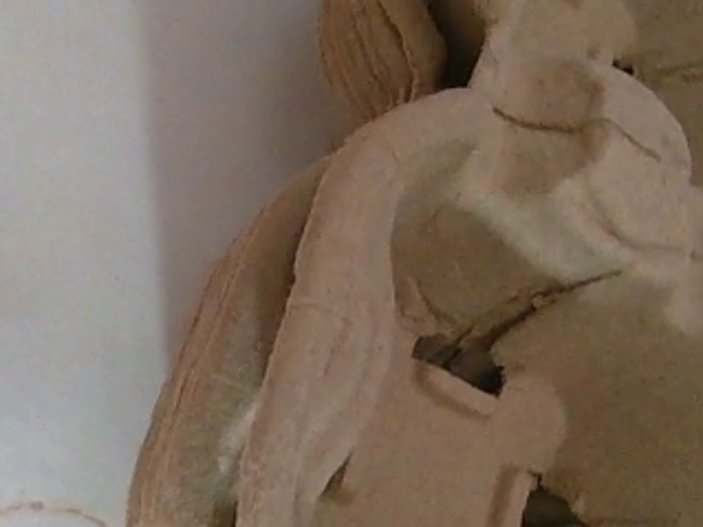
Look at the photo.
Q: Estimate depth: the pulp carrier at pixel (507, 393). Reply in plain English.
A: The depth is 17.4 cm.
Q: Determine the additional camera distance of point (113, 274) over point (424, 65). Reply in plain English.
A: Close to 3.3 cm.
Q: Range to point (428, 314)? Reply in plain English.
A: 16.6 cm, roughly.
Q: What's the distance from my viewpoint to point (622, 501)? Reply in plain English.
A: Maybe 16.1 cm.
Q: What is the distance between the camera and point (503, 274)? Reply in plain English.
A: I'd say 15.6 cm.
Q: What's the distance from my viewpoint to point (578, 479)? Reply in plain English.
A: It's 17.0 cm away.
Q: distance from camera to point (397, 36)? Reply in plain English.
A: Depth: 16.4 cm.
